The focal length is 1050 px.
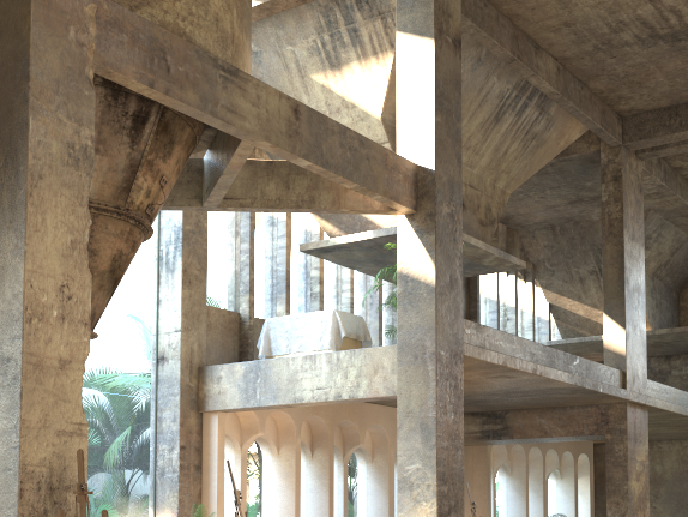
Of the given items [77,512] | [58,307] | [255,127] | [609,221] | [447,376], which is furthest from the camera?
[609,221]

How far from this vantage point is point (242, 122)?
1156 cm

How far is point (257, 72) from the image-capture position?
17692 mm

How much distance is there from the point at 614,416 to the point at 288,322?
6976 millimetres

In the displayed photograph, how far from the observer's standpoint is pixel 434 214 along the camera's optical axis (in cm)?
1413

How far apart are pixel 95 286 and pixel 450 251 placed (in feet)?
16.2

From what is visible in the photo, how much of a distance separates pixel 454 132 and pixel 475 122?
3812mm

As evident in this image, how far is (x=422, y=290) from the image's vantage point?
13978 millimetres

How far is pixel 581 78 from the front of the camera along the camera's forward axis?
1920 centimetres

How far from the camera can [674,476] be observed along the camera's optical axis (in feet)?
90.8

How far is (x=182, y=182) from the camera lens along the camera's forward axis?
560 inches

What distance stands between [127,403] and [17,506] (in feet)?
165

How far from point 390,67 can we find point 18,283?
31.7 feet

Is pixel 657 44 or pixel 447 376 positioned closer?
pixel 447 376

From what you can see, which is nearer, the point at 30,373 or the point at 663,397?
the point at 30,373

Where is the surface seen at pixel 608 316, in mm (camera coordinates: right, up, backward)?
(5050, -1086, -20113)

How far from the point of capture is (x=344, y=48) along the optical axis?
16.7 metres

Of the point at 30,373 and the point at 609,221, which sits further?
the point at 609,221

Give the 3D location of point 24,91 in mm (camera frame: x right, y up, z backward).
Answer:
(-2363, 1205, -8207)

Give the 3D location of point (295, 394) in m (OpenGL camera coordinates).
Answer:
(-0.72, -1.97, -15.38)

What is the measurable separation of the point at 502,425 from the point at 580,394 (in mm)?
2934

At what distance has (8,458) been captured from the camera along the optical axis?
24.8ft

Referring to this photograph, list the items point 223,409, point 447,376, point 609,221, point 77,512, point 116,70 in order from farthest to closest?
point 609,221 → point 223,409 → point 447,376 → point 116,70 → point 77,512
